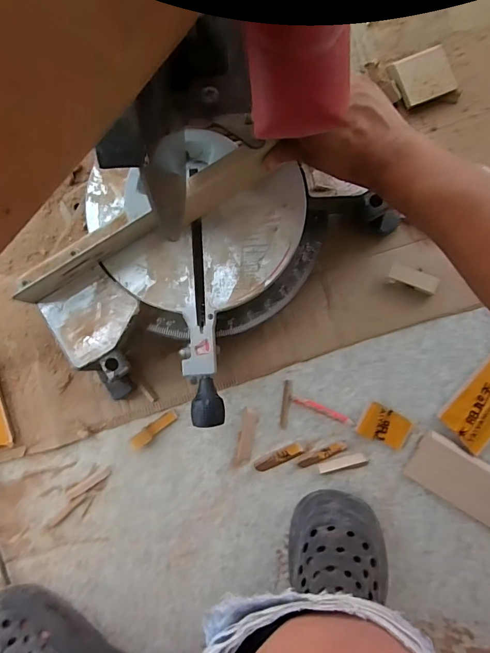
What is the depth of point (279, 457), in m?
0.548
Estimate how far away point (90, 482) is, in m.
0.555
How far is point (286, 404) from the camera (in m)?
0.557
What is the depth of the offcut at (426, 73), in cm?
56.3
